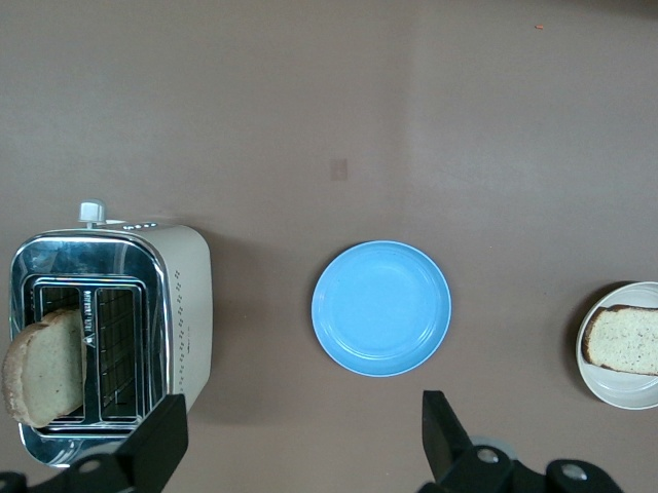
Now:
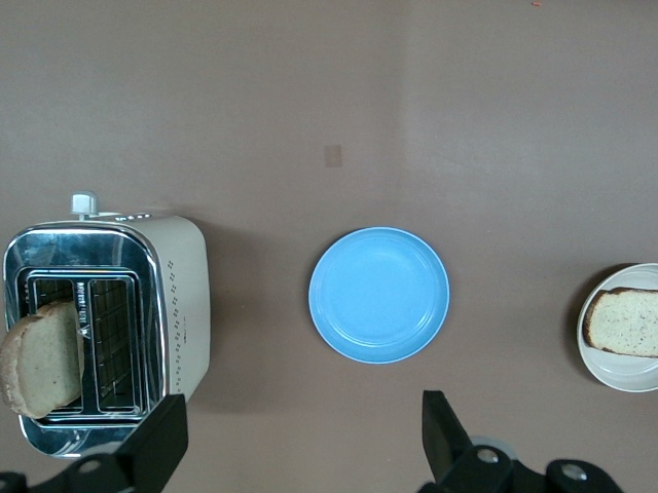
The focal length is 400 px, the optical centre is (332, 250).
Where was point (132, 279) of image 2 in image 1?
[139, 289]
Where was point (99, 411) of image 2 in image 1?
[100, 420]
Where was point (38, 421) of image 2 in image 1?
[39, 430]
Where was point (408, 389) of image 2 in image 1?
[408, 403]
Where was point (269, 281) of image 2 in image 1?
[272, 292]
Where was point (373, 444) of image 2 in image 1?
[372, 457]
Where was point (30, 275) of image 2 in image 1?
[36, 283]
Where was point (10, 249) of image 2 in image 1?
[18, 256]
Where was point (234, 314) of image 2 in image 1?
[236, 325]
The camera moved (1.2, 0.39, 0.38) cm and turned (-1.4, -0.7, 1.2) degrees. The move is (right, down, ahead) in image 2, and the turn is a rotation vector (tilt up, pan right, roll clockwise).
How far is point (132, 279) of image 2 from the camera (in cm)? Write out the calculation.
Match in image 1: (139, 289)
Lens distortion: small
Without the rotation = (139, 289) rotated by (1.4, 0.7, -1.2) degrees = (146, 283)
Shift in x = 146 − 132 = 14 px
Pixels from centre = 146 − 332 = -186 px
Depth = (focal length × move right − pixels from centre × move ahead) / shift = (400 × 1.2 − (-186) × 0.38) / 14 = (480 − (-70.68)) / 14 = 550.68 / 14 = 39.3 cm
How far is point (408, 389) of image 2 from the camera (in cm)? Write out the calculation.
Match in image 1: (408, 403)
Lens distortion: small
Without the rotation = (408, 403) rotated by (1.4, 0.7, -1.2) degrees = (415, 391)
Shift in x = 415 − 408 = 7 px, too small to triangulate
Depth by eye ≈ 60.7 cm
